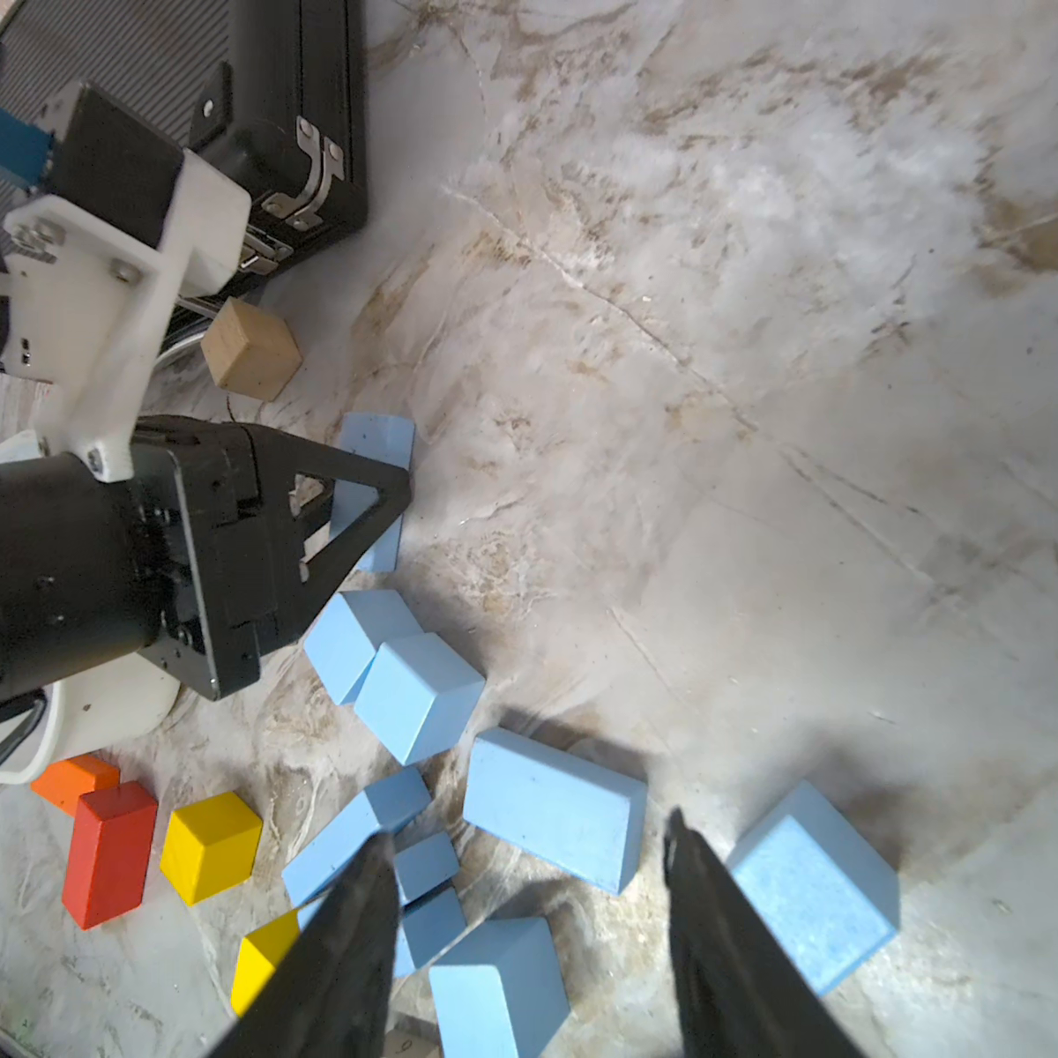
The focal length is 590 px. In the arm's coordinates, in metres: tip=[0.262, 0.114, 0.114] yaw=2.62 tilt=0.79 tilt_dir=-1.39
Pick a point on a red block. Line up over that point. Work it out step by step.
Red block: pixel (115, 813)
Spot straight below the gripper: (719, 738)
Error right in the picture ~ -0.321 m
Error up in the picture ~ -0.074 m
Picture right, in the arm's axes = (cos(yaw), sin(yaw)) = (cos(2.62), sin(2.62)) = (-0.867, 0.498)
Picture up, in the arm's axes = (-sin(yaw), cos(yaw)) = (-0.498, -0.867)
Move = error right * picture right + error up * picture up = -0.321 * (-0.867, 0.498) + (-0.074) * (-0.498, -0.867) = (0.315, -0.096) m
New position = tip + move = (0.262, 0.114) + (0.315, -0.096) = (0.577, 0.018) m
Length of the move = sqrt(0.315**2 + (-0.096)**2) = 0.329 m
Already lined up (within 0.02 m)? 0.329 >= 0.02, so no
